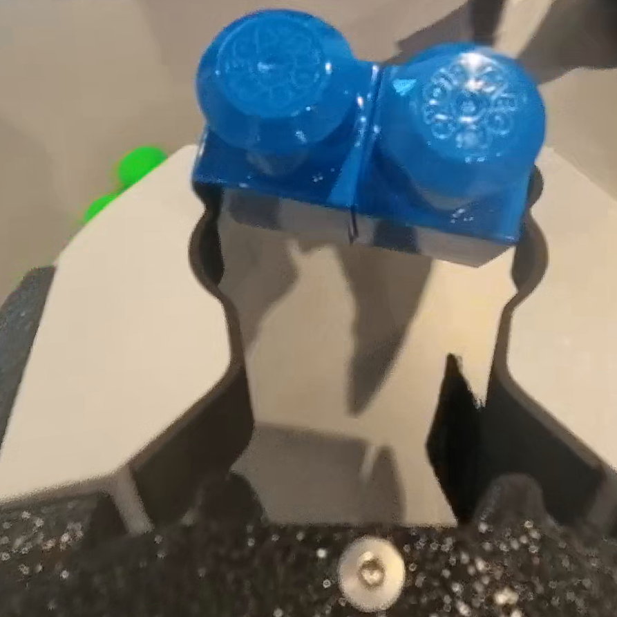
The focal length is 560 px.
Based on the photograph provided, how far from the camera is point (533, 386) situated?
7.2 centimetres

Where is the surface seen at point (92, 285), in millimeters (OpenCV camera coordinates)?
(-33, -5, 91)

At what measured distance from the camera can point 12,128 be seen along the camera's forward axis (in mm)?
365

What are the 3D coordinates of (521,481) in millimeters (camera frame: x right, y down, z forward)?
(24, 18, 64)

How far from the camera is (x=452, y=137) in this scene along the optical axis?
80 mm

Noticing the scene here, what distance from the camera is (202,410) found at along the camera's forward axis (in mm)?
74

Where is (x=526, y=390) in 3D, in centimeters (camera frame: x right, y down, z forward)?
(2.8, 1.0, 7.2)

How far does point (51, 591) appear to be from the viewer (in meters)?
0.058

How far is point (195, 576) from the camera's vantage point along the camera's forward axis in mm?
57

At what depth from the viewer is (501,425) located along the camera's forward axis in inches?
3.02

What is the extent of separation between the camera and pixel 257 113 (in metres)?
0.083

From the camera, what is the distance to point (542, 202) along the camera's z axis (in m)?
0.099
